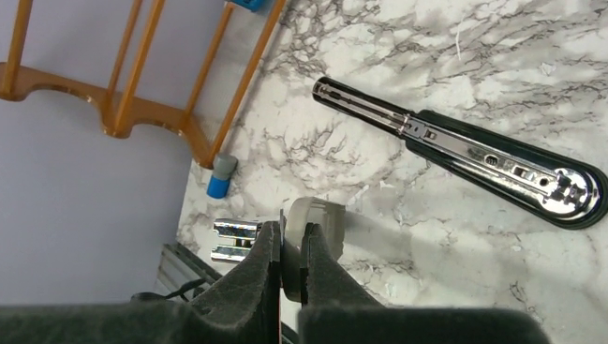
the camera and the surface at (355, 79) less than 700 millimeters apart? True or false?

true

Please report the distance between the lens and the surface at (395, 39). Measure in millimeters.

394 millimeters

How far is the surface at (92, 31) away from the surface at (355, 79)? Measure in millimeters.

486 millimeters

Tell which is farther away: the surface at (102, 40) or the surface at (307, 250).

the surface at (102, 40)

